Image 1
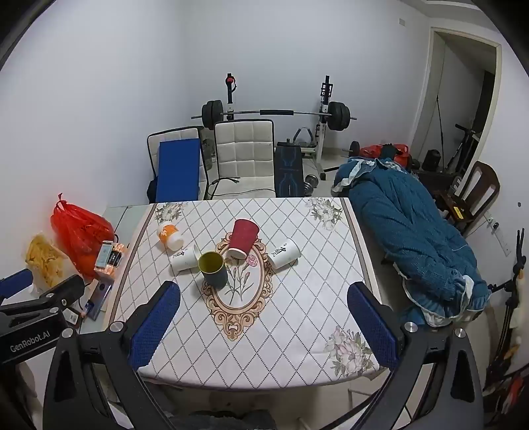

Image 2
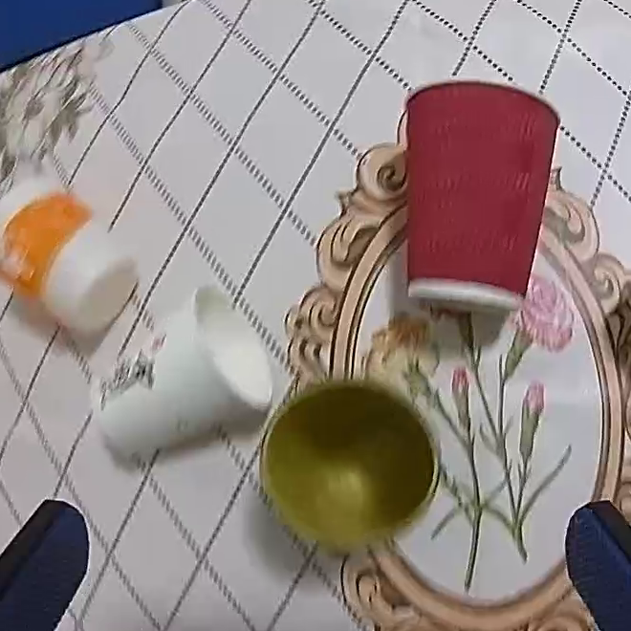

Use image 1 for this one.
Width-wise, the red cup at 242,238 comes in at 0.075 m.
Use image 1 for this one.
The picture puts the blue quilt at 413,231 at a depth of 1.111 m.
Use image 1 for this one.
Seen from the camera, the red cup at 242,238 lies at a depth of 0.630 m.
